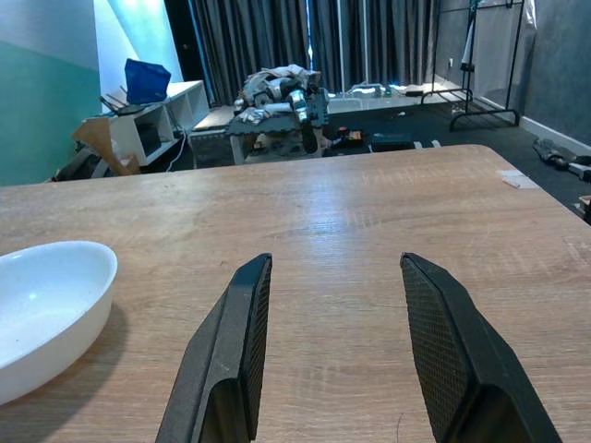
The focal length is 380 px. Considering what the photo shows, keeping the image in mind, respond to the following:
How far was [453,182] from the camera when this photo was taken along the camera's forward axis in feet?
1.485

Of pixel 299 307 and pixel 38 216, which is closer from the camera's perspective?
pixel 299 307

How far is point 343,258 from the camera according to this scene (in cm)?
33.9

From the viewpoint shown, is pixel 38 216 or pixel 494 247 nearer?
pixel 494 247

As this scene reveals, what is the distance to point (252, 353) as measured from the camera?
70 millimetres

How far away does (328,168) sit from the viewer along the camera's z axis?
1.766 feet

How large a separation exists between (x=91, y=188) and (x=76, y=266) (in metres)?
0.303

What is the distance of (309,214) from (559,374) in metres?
0.265

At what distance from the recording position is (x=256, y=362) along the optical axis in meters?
0.076

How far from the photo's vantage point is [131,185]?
572mm

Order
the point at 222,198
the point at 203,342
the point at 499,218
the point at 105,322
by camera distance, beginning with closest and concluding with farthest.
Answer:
the point at 203,342
the point at 105,322
the point at 499,218
the point at 222,198

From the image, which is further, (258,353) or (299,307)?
(299,307)

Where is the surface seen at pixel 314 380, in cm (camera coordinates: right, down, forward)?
(1.1, 10.1, 22.8)

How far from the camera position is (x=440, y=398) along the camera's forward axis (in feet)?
0.256

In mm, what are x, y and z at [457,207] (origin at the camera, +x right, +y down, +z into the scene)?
(173, -9, 401)

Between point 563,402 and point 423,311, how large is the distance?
0.579 ft

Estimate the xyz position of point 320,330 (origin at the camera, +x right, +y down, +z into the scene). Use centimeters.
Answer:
(1.7, 8.1, 26.4)

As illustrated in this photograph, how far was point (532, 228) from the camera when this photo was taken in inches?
13.73

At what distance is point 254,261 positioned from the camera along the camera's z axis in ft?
0.328

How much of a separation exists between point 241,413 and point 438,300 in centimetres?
4.6

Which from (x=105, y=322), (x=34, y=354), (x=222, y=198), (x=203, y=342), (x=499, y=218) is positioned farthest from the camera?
(x=222, y=198)

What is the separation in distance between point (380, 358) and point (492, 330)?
176 millimetres

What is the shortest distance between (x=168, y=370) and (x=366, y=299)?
0.150 m
